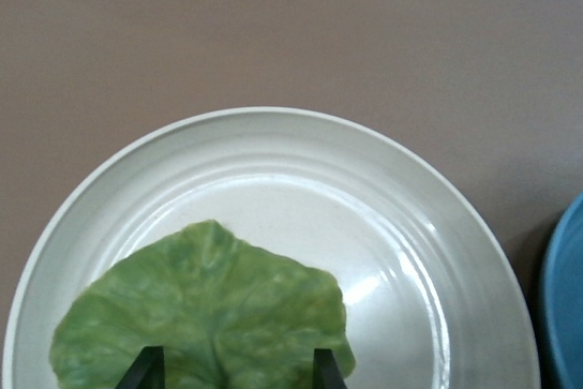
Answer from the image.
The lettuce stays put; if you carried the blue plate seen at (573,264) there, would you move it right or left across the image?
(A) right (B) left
(B)
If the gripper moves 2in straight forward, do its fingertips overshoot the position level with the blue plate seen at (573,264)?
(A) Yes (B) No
(A)
